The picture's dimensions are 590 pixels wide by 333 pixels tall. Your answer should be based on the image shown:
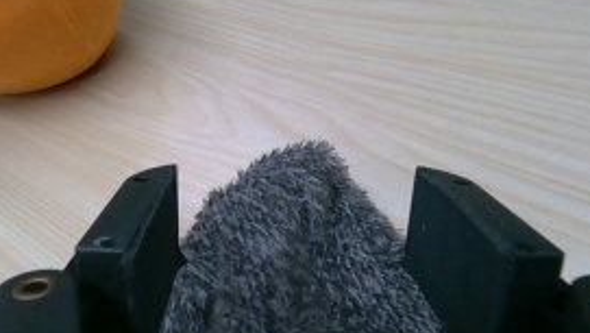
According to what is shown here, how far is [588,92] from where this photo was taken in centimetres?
21.8

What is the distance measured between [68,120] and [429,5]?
0.206m

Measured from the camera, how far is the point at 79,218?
0.191 m

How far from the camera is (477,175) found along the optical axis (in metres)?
0.192

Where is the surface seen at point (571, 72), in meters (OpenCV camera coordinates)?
(0.125, -0.043, 0.227)

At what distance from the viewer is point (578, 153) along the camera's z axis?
197 millimetres

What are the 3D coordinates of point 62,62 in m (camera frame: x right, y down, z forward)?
(-0.117, -0.053, 0.227)

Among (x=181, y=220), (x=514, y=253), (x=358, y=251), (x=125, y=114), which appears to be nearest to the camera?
(x=514, y=253)

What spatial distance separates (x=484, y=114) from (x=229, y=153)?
0.368ft

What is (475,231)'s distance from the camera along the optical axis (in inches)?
3.09

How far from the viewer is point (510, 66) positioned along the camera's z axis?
0.233 m

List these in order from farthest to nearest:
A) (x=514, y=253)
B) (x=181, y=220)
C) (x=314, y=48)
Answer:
(x=314, y=48) → (x=181, y=220) → (x=514, y=253)

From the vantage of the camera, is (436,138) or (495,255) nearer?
(495,255)

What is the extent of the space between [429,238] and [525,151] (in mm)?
128

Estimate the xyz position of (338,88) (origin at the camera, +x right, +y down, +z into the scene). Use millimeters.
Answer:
(20, -38, 233)

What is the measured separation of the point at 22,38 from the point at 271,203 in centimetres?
15.3

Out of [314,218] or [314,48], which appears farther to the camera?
[314,48]

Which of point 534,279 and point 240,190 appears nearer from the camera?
point 534,279

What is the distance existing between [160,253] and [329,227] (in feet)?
0.212

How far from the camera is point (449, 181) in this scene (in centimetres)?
9.1

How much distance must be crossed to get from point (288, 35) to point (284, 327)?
0.197 metres

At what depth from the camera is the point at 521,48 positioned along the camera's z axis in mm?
241

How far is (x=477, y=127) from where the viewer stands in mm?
209
